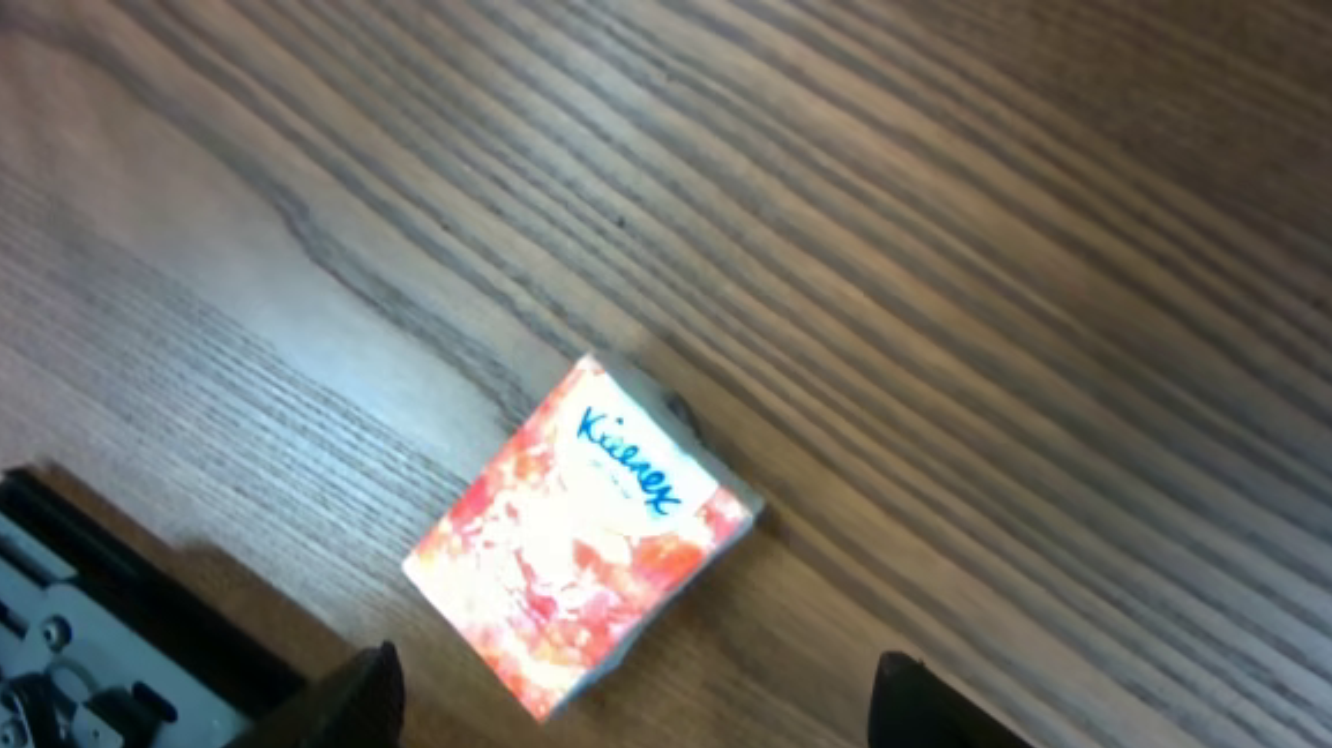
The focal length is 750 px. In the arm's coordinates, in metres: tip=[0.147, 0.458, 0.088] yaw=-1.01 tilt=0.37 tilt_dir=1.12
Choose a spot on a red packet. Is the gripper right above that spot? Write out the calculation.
Red packet: pixel (603, 506)
Where the gripper would land: (703, 535)
Error right in the image ≈ -0.022 m
Error up in the image ≈ 0.006 m
Image right, in the arm's axes = (cos(yaw), sin(yaw)) = (cos(-1.01), sin(-1.01)) = (0.532, -0.847)
Image up, in the arm's axes = (-sin(yaw), cos(yaw)) = (0.847, 0.532)
Move = error right × image right + error up × image up = -0.022 × (0.532, -0.847) + 0.006 × (0.847, 0.532) = (-0.007, 0.022) m
Target = tip + move = (0.147, 0.458) + (-0.007, 0.022) = (0.140, 0.480) m
Distance to move = √((-0.007)² + 0.022²) = 0.023 m
Lined up (within 0.02 m)? 0.023 ≥ 0.02, so no
